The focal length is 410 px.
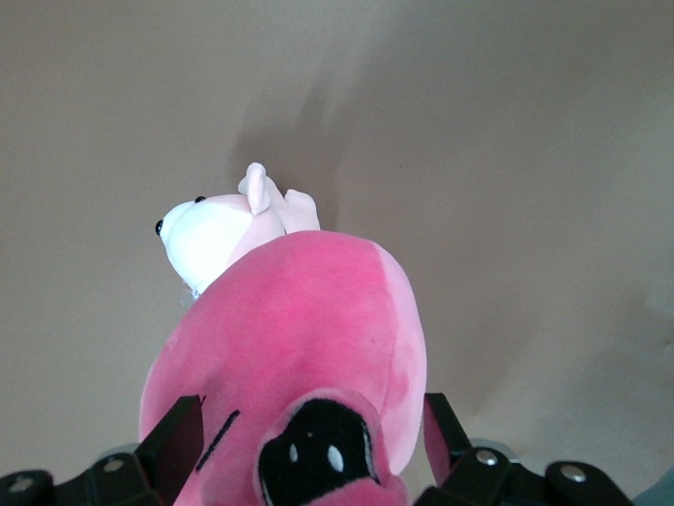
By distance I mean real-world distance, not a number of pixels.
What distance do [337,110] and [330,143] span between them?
0.038 metres

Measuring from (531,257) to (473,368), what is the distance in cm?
18.0

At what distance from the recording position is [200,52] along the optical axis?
43.6 centimetres

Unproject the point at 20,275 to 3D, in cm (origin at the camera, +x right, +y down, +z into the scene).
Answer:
(-41.0, 2.7, 51.8)

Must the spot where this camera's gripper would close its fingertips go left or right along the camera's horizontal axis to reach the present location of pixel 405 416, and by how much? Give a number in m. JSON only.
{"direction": "right", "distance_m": 0.038}

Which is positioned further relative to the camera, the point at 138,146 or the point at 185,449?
the point at 138,146

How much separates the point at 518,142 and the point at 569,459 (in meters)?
0.519

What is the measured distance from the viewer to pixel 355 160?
0.481m

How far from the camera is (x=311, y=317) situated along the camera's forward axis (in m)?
0.168

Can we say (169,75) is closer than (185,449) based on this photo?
No

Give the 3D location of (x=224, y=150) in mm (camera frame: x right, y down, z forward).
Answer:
(-133, -121, 473)

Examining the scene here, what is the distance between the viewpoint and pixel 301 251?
0.195 metres

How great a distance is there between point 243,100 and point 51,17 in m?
0.210

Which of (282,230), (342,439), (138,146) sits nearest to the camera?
(342,439)

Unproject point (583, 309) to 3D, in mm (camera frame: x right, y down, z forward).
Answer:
(338, 76, 560)

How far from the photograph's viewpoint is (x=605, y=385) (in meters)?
0.605

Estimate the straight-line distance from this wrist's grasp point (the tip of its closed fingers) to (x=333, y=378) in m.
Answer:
0.020

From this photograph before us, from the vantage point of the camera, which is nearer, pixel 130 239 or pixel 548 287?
pixel 130 239

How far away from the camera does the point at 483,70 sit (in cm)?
45.0

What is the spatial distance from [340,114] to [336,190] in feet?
0.286

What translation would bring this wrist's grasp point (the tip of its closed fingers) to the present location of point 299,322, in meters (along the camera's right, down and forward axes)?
(-0.006, -0.032, 0.003)

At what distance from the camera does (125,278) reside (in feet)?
1.719

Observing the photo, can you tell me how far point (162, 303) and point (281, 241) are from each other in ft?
1.289

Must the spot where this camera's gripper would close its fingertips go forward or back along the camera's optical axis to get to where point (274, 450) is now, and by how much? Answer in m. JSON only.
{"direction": "back", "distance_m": 0.035}

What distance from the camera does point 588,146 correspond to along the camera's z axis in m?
0.482

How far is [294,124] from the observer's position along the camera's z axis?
465 mm

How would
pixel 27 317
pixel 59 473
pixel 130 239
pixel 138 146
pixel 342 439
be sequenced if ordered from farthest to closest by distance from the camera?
pixel 59 473 > pixel 27 317 > pixel 130 239 > pixel 138 146 > pixel 342 439
